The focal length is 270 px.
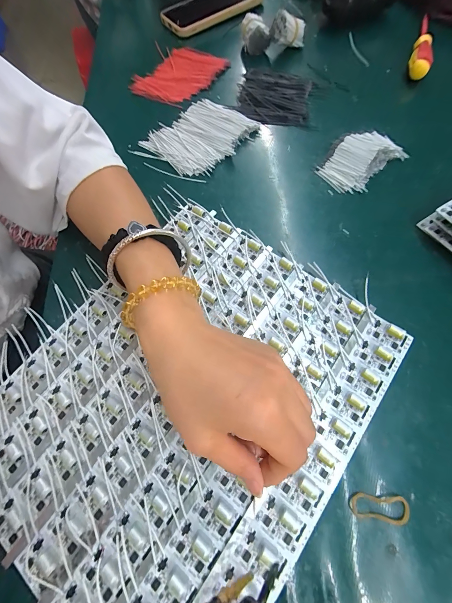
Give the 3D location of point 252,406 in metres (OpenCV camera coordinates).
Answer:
(0.013, 0.052, 0.133)

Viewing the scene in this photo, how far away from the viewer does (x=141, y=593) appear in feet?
0.533

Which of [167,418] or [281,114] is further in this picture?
[281,114]

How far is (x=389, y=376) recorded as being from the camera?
21.1 cm

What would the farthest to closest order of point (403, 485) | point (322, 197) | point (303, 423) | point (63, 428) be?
1. point (322, 197)
2. point (63, 428)
3. point (403, 485)
4. point (303, 423)

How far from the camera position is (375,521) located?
174 millimetres

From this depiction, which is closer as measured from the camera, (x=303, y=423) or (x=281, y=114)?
(x=303, y=423)

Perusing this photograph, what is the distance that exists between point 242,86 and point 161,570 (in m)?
0.508

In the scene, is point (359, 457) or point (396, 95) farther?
point (396, 95)

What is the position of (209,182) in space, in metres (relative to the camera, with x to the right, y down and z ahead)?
(-0.018, -0.136, 0.306)

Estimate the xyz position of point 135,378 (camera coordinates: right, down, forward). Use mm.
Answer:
(-71, 60, 210)

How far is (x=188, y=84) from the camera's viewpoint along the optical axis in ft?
1.258

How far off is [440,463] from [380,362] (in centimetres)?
7.4

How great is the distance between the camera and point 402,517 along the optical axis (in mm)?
173

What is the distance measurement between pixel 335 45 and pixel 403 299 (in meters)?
0.440

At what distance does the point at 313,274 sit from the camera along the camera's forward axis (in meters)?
0.244

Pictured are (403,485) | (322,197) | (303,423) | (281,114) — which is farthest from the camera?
(281,114)

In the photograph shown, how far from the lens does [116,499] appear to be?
182mm

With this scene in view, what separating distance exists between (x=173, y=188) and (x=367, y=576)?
1.166 feet

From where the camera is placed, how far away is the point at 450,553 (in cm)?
16.8

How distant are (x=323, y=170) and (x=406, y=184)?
0.089 meters

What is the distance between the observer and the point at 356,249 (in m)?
0.262

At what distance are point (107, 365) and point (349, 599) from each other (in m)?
0.221
